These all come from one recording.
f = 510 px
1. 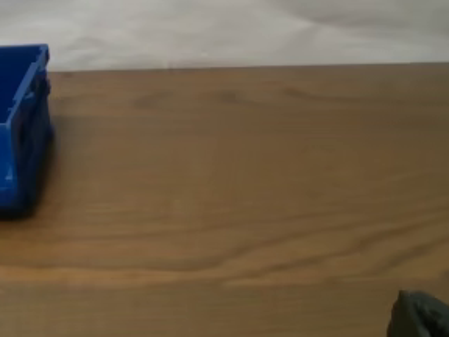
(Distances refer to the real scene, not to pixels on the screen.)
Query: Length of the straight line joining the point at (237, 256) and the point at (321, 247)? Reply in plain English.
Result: It's about 6.0 cm.
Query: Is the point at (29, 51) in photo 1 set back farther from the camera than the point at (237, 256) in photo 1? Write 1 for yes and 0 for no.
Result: 1
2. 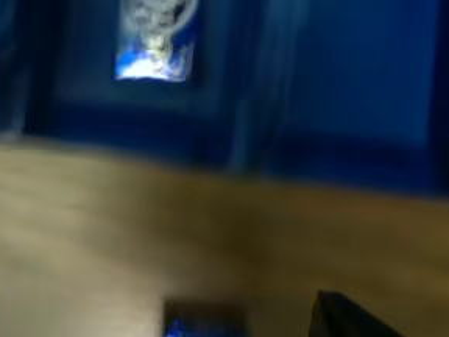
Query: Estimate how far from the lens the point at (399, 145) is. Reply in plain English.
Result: The camera is 25.3 cm from the point at (399, 145).
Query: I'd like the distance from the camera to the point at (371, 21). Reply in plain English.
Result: Its depth is about 25.3 cm.
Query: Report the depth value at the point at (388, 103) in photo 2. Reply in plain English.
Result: Looks like 25.4 cm.
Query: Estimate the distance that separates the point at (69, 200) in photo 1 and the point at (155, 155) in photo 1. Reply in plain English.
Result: approx 9.2 cm
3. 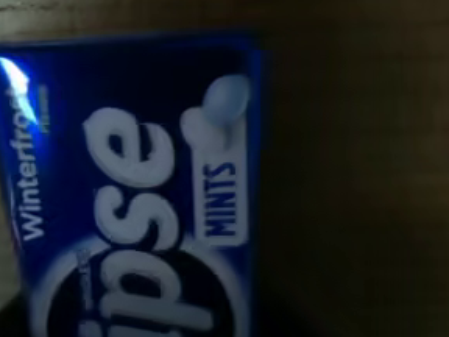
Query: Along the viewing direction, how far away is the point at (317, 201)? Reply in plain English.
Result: About 9.6 cm.
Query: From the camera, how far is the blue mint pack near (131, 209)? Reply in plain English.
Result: The depth is 6.5 cm.
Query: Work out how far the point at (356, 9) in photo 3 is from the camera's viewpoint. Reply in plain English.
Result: The point at (356, 9) in photo 3 sits about 8.6 cm away.
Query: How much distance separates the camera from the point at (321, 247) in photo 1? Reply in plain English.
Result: It's about 36.8 cm away.
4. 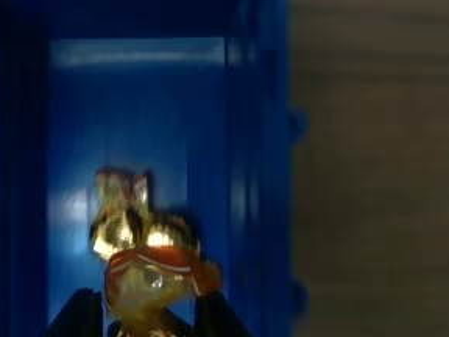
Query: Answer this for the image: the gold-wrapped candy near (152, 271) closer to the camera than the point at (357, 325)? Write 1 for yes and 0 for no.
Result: 1
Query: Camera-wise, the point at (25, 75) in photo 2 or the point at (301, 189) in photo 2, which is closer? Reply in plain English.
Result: the point at (25, 75) in photo 2
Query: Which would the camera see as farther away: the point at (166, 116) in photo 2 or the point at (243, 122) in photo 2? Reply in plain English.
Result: Probably the point at (166, 116) in photo 2.
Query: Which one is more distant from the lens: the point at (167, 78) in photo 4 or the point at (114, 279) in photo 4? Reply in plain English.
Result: Farther: the point at (167, 78) in photo 4
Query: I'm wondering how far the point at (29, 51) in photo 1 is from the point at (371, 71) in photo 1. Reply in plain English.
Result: It's about 39.6 cm.
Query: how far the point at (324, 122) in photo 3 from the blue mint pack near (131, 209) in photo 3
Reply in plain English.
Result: Straight line: 4.1 cm.
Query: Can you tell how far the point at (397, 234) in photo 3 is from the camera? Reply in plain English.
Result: It's 10.0 cm away.
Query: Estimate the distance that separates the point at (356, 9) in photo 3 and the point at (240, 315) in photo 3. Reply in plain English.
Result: Close to 5.2 cm.
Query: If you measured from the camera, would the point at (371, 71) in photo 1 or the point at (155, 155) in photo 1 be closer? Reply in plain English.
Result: The point at (155, 155) in photo 1 sits closer.
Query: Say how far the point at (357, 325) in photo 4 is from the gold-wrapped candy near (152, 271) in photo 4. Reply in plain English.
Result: approx 17.5 cm
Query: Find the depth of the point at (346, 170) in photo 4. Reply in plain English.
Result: About 24.1 cm from the camera.
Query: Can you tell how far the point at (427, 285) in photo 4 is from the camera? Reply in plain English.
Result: The point at (427, 285) in photo 4 sits about 24.6 cm away.
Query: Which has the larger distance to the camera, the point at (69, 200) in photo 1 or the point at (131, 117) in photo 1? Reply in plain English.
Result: The point at (131, 117) in photo 1 is the more distant one.
